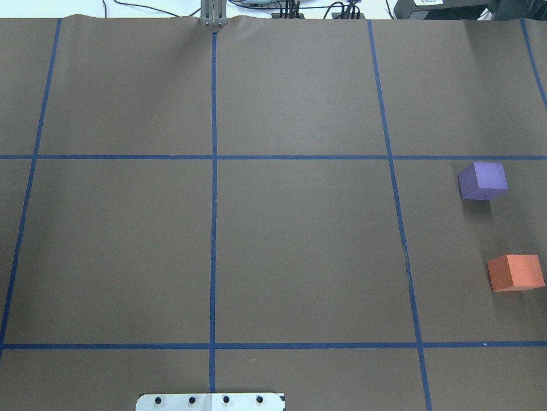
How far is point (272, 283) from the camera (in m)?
0.800
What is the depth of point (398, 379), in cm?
74.0
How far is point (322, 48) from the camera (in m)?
1.016
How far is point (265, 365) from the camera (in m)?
0.748
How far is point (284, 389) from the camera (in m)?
0.733
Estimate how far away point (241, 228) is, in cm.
84.5
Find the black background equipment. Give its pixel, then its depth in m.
(499, 10), 1.147 m
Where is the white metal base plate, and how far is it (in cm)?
(213, 402), 70.5 cm
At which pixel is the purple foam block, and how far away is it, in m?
(480, 180), 0.822 m
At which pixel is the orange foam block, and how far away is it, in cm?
(507, 273), 75.8 cm
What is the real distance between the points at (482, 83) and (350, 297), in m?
0.649
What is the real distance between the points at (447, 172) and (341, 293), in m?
0.380
